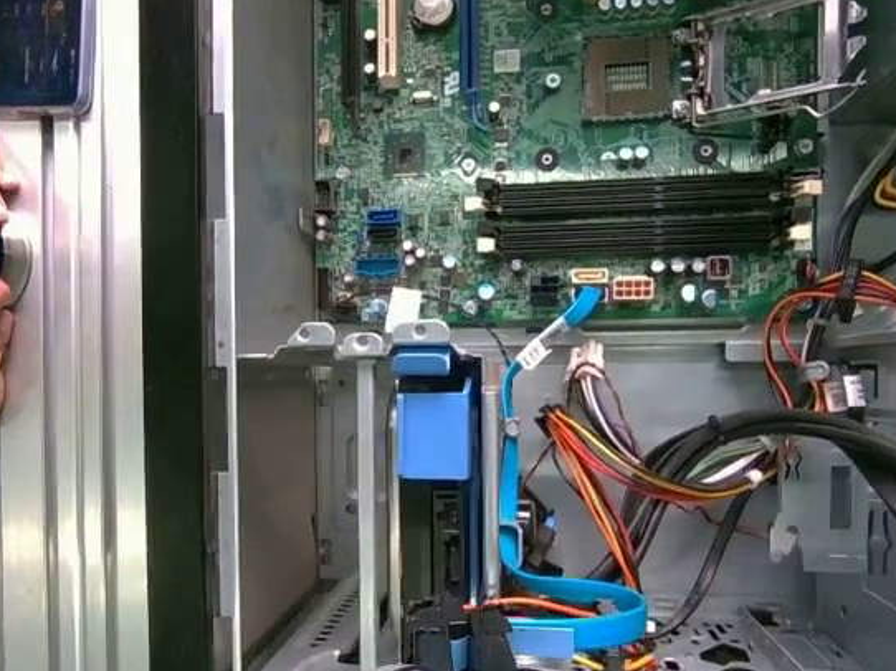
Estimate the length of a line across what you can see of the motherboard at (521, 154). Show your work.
Actual size ≈ 24.5 cm
Endpoints: (316, 154), (819, 154)
Size in the image = 819 - 316 = 503 px
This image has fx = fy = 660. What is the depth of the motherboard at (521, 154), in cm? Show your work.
Distance = focal length × actual size / size in the image = 660 × 24.5 / 503 = 32.1 cm
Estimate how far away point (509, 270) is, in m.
0.33
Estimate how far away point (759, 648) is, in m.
0.29
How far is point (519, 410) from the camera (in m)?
0.34
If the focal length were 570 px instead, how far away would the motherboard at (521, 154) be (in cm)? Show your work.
Distance = focal length × actual size / size in the image = 570 × 24.5 / 503 = 27.8 cm
